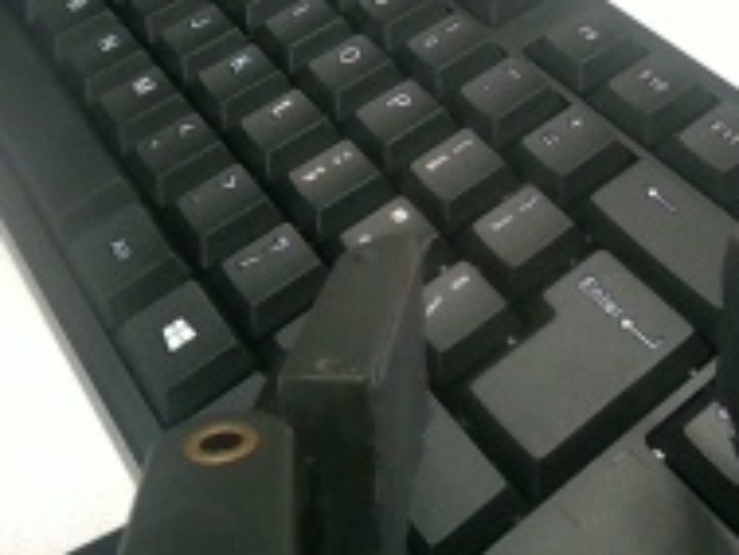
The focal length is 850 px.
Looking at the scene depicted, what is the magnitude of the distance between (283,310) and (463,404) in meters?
0.036

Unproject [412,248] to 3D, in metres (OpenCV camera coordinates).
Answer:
(0.005, -0.003, 0.098)

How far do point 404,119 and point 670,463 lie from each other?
8.2 cm

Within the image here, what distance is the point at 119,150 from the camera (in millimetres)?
183

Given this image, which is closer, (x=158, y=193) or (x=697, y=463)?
(x=697, y=463)

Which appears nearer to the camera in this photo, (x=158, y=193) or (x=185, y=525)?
(x=185, y=525)

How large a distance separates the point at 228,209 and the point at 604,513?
86 millimetres

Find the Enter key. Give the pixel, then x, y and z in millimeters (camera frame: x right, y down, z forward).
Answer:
(592, 345), at (35, 11, 130)

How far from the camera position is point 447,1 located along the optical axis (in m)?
0.188

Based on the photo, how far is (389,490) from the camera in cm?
7.9

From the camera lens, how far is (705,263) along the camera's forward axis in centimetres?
13.4

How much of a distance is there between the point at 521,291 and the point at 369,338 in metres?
0.066

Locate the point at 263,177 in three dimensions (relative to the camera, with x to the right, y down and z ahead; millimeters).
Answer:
(-20, -19, 170)

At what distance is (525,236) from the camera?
0.472ft

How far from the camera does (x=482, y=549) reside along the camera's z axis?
12.2cm

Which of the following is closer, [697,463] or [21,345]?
[697,463]

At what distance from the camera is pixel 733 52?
19.1 centimetres

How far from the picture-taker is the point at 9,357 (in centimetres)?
17.8
